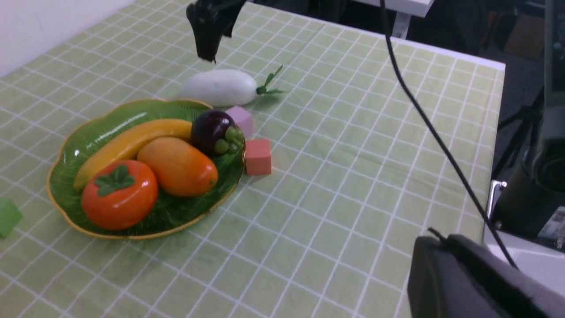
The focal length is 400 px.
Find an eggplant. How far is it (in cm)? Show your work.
Location: (216, 135)
Endpoints: (197, 116), (233, 153)
Apparent size = √((233 − 197)² + (153 − 116)²) = 52 px
Real size ≈ 6.9 cm
Distance = focal length × real size / apparent size = 400 × 6.9 / 52 = 53.1 cm
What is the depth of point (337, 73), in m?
0.741
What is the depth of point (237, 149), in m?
0.540
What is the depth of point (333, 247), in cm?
47.6
